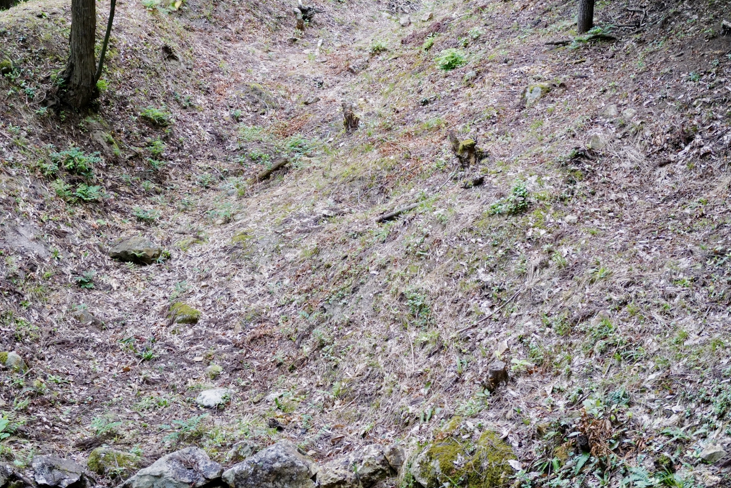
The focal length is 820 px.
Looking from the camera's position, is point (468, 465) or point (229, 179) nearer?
point (468, 465)

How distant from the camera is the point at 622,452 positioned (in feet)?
17.8

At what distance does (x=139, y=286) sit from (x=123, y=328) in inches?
37.8

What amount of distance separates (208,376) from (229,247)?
2660mm

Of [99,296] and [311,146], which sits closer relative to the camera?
[99,296]

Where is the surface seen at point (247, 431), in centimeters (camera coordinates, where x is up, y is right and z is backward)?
(-148, -97, -676)

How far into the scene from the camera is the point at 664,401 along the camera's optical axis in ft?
18.4

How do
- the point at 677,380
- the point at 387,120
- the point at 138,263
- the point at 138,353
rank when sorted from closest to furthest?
1. the point at 677,380
2. the point at 138,353
3. the point at 138,263
4. the point at 387,120

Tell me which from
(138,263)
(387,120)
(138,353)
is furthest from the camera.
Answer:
(387,120)

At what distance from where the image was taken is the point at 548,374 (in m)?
6.29

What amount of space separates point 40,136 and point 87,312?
3.67m

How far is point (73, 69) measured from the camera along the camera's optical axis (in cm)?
1162

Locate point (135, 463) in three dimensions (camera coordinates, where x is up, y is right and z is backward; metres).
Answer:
(-1.66, -1.77, -6.37)

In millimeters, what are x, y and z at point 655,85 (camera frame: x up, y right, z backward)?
(1777, 3180, -9167)

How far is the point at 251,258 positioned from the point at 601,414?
506 centimetres

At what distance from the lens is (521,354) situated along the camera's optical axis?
21.6ft

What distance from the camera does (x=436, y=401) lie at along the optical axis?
659 centimetres

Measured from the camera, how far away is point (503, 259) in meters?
7.57

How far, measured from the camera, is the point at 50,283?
29.1 feet

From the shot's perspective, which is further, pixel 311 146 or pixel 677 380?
pixel 311 146

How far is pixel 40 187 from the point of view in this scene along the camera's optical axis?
10293 mm

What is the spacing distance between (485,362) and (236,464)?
207cm

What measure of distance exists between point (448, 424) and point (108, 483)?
2539 millimetres
